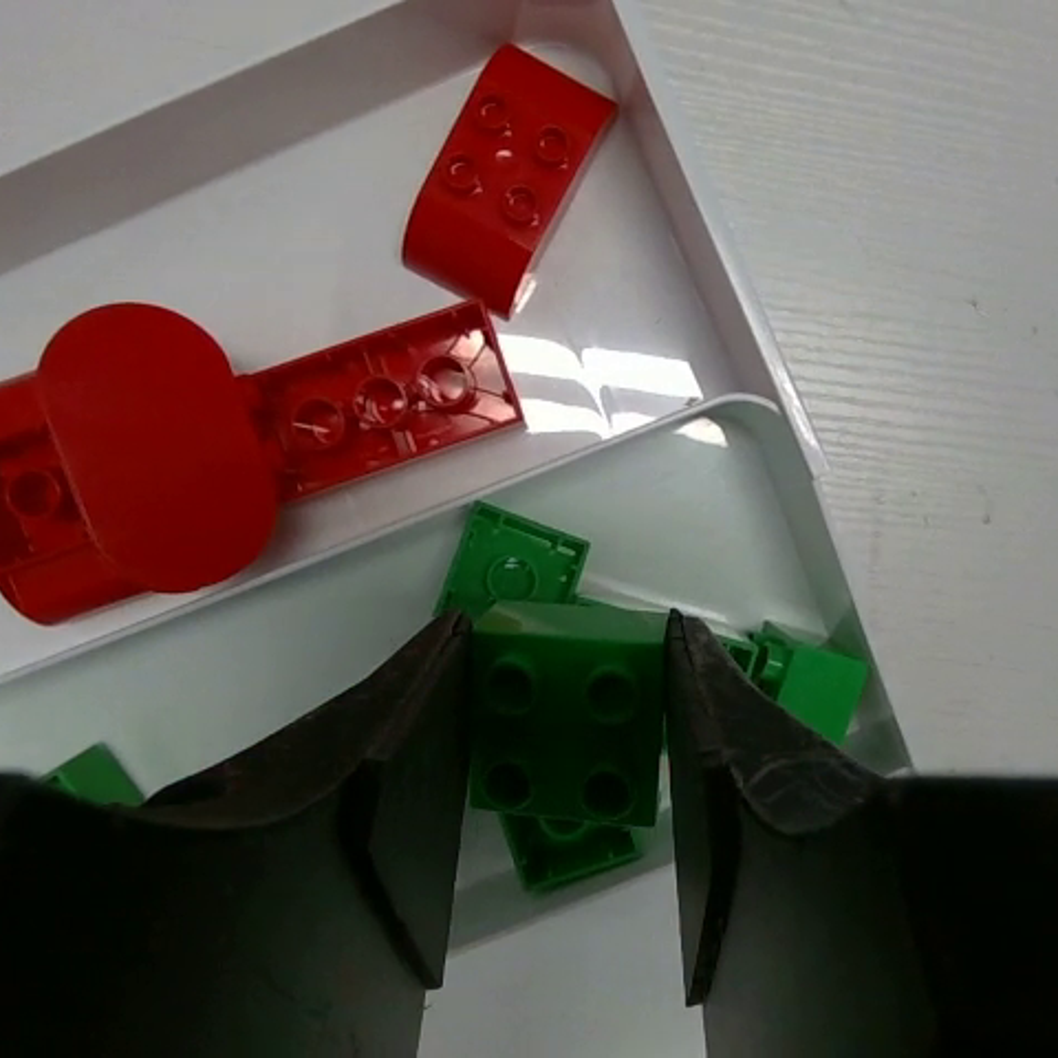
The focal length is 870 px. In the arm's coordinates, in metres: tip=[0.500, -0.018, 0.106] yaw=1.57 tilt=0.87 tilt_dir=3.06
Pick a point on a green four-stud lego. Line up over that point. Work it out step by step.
Green four-stud lego: pixel (567, 717)
Where the gripper would land: (571, 634)
Offset right in the picture: about -0.002 m
Offset up in the picture: about -0.011 m
Picture right, in the arm's axes = (cos(yaw), sin(yaw)) = (cos(1.57), sin(1.57)) = (0.001, 1.000)
Picture up, in the arm's axes = (-sin(yaw), cos(yaw)) = (-1.000, 0.001)
Move = offset right * picture right + offset up * picture up = -0.002 * (0.001, 1.000) + (-0.011) * (-1.000, 0.001) = (0.011, -0.002) m
Target = tip + move = (0.500, -0.018) + (0.011, -0.002) = (0.511, -0.020) m
Length of the move = sqrt(0.011^2 + (-0.002)^2) = 0.011 m
Lined up already (within 0.02 m)? 0.011 < 0.02, so yes
